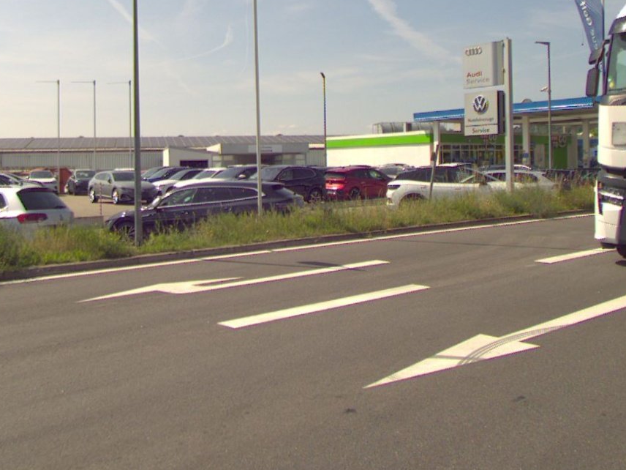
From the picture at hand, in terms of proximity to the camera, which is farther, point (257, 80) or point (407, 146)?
point (407, 146)

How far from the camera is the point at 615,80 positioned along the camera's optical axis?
10877 millimetres

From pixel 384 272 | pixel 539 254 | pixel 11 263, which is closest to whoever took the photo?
pixel 11 263

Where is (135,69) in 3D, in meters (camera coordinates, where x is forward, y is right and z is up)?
(10.56, -2.67, 2.39)

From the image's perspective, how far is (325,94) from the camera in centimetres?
5495

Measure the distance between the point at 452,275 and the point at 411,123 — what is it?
2440 inches

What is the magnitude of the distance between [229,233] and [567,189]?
12883 mm

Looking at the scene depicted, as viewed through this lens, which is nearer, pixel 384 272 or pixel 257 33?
pixel 384 272

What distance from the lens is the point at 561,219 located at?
18.1m

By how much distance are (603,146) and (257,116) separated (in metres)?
5.96

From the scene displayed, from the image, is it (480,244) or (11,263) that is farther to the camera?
(480,244)

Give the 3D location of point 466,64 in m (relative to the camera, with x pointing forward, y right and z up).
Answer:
(21.74, 4.41, 4.79)

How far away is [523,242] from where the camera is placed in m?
13.2

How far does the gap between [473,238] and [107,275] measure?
7.29 metres

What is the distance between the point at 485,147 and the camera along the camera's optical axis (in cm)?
6497

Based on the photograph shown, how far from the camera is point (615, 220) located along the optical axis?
35.7ft

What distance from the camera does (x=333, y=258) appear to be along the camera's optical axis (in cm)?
1081

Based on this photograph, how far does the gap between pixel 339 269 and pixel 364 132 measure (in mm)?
57432

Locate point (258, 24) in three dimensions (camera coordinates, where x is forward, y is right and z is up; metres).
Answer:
(13.90, -1.07, 3.95)

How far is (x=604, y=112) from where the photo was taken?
10.9 metres

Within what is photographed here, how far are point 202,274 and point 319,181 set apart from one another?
21.3 m

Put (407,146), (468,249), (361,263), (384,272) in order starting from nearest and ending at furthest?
(384,272), (361,263), (468,249), (407,146)

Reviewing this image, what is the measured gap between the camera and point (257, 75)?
13910mm
